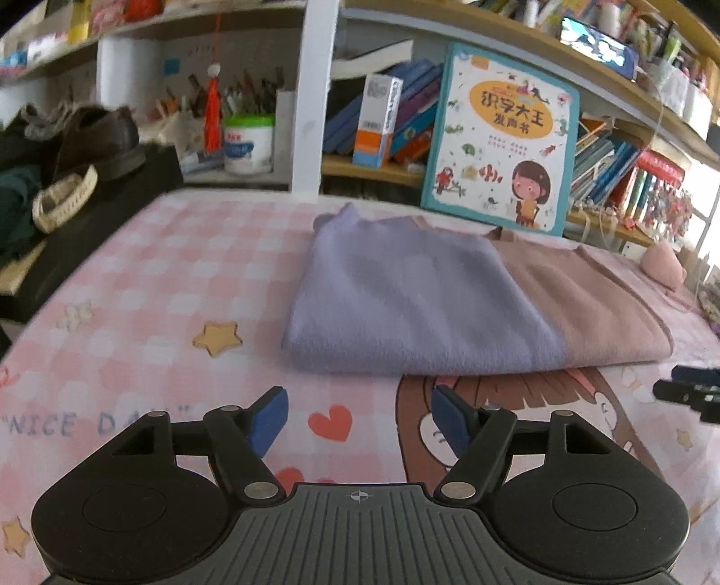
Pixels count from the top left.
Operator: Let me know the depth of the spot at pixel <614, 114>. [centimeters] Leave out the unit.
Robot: 51.7
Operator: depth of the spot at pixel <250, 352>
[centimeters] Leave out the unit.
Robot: 21.2
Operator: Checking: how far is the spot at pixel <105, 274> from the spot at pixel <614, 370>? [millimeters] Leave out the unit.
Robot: 485
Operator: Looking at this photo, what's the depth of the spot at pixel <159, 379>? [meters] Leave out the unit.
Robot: 0.180
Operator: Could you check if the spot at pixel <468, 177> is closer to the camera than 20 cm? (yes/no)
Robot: no
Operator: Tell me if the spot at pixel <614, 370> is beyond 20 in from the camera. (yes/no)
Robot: no
